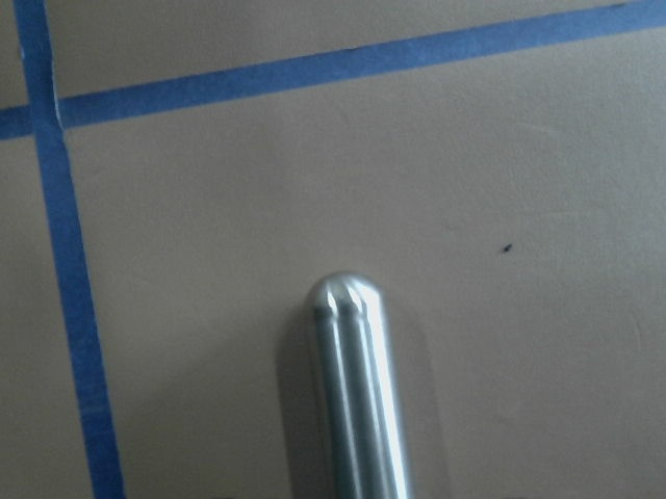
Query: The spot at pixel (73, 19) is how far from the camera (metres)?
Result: That's 0.155 metres.
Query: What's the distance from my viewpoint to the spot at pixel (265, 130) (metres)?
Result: Around 0.155 metres.
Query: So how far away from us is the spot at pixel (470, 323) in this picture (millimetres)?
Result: Somewhere near 154 millimetres.
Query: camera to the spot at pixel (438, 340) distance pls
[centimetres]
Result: Depth: 15.4 centimetres.
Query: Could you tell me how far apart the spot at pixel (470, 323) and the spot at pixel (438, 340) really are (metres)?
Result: Just about 0.012 metres.
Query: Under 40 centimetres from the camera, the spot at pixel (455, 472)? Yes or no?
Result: yes
